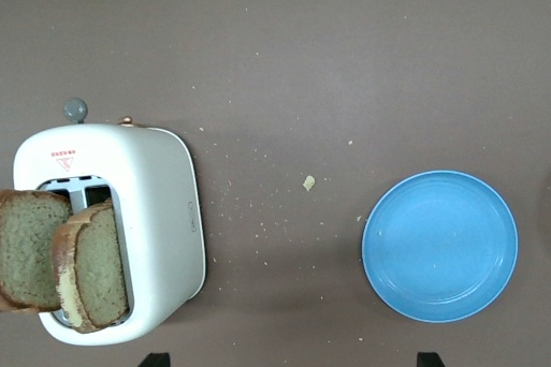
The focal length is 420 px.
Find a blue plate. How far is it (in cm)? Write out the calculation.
Position in the image: (440, 236)
Opposite edges: (362, 246), (517, 246)
Span in the image = 517 - 362 = 155 px
Actual span ≈ 19.8 cm
Depth = focal length * actual span / span in the image = 420 * 19.8 / 155 = 53.7 cm
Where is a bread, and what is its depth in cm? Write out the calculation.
Position in the image: (15, 221)
Opposite edges: (18, 311), (23, 191)
Span in the image = sqrt((23 - 18)^2 + (311 - 191)^2) = 120 px
Actual span ≈ 10.1 cm
Depth = focal length * actual span / span in the image = 420 * 10.1 / 120 = 35.4 cm
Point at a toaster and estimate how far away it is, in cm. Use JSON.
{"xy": [132, 164], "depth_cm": 40.2}
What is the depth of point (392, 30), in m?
0.53
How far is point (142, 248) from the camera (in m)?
0.41
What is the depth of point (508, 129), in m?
0.54
